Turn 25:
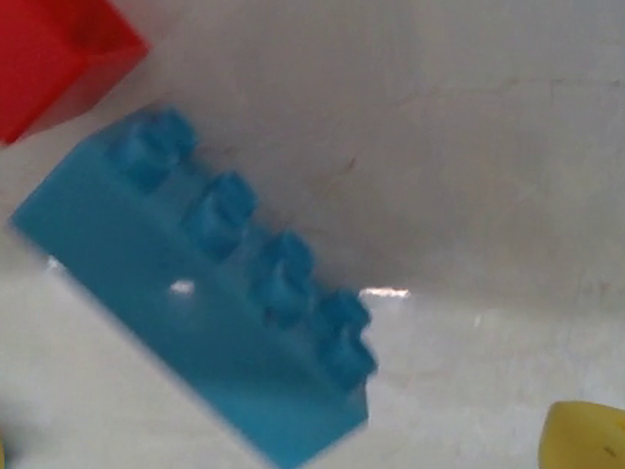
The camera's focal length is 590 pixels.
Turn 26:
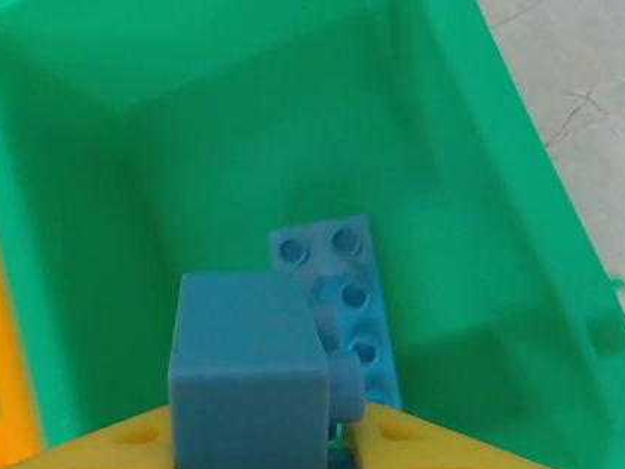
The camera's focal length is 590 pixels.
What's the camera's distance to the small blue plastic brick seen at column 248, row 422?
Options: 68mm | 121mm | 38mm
68mm
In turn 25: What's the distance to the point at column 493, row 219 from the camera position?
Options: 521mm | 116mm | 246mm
116mm
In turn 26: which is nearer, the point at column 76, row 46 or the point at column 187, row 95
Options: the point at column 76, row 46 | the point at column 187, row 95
the point at column 76, row 46
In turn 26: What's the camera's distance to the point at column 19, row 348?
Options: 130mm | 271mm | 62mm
130mm
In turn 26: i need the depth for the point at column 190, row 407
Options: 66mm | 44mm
66mm
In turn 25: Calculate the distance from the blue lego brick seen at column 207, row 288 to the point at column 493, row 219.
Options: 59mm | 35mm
59mm
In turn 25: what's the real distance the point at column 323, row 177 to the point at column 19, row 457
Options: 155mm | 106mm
106mm
